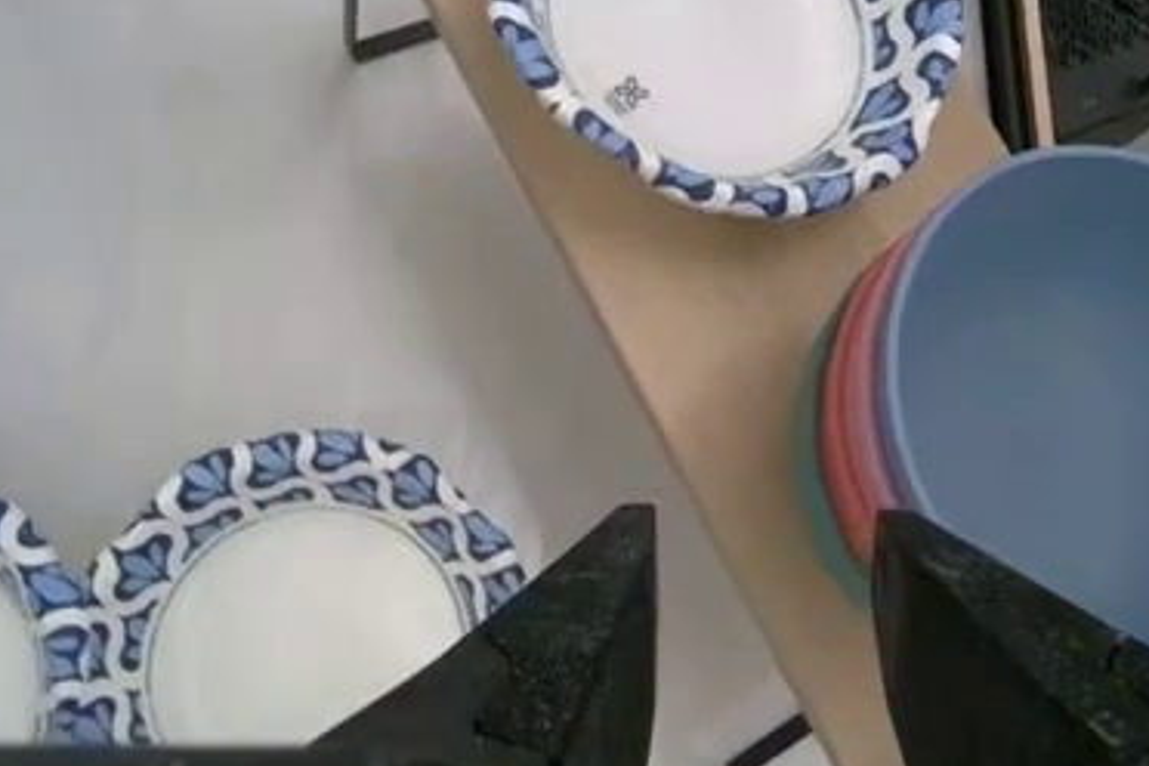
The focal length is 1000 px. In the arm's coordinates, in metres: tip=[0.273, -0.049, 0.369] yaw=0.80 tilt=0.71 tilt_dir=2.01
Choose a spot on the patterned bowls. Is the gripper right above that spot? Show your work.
Patterned bowls: pixel (724, 4)
Going straight down, the gripper lands at: (463, 651)
Error right in the picture: about 0.066 m
Error up in the picture: about 0.237 m
Picture right, in the arm's axes = (cos(yaw), sin(yaw)) = (cos(0.80), sin(0.80)) = (0.697, 0.717)
Picture up, in the arm's axes = (-sin(yaw), cos(yaw)) = (-0.717, 0.697)
Move = error right * picture right + error up * picture up = 0.066 * (0.697, 0.717) + 0.237 * (-0.717, 0.697) = (-0.124, 0.213) m
New position = tip + move = (0.273, -0.049) + (-0.124, 0.213) = (0.149, 0.164) m
Distance to move = sqrt((-0.124)^2 + 0.213^2) = 0.246 m
Lined up (within 0.02 m)? 0.246 >= 0.02, so no
